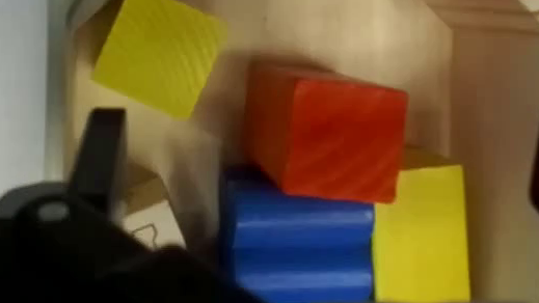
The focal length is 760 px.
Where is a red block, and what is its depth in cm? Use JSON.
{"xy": [323, 131], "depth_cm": 19.0}
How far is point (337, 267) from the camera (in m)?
0.22
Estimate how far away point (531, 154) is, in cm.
20.3
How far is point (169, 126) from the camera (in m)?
0.24
